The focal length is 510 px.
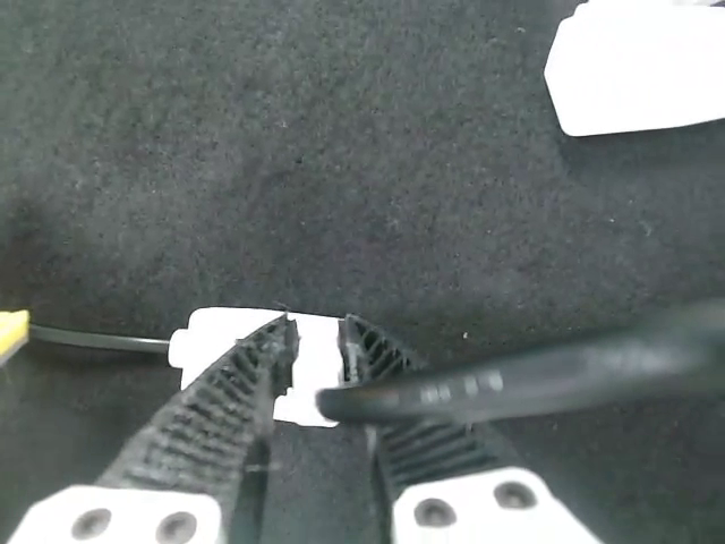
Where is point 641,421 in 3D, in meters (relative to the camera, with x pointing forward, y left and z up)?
(0.149, -0.082, -0.045)

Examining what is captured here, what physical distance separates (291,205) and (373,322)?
45mm

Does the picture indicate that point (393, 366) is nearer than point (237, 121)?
Yes

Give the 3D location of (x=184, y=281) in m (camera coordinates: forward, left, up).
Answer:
(0.165, 0.055, -0.006)

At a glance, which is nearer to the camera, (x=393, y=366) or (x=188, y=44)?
(x=393, y=366)

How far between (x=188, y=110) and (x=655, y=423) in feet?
0.563

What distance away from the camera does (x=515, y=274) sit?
0.155 metres

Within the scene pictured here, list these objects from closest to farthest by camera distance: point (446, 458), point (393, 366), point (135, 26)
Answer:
point (446, 458), point (393, 366), point (135, 26)

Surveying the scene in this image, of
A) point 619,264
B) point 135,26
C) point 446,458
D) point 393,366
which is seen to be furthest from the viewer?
point 135,26

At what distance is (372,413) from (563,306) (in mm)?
83

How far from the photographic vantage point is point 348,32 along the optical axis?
165 millimetres

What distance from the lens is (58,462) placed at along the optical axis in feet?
0.544

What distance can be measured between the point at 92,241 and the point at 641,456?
0.181 metres

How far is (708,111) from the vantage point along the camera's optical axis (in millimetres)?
146

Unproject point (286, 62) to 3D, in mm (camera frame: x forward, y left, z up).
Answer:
(166, 23, 65)

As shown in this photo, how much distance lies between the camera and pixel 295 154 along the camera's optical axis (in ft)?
0.538

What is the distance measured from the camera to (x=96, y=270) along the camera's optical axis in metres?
0.169

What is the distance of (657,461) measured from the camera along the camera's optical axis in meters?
0.148

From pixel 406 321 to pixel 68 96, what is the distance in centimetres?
13.5

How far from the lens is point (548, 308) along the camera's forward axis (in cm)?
15.3

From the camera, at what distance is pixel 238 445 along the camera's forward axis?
8.7cm

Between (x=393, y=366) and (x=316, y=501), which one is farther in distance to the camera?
(x=316, y=501)

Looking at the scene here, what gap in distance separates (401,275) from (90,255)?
102 millimetres
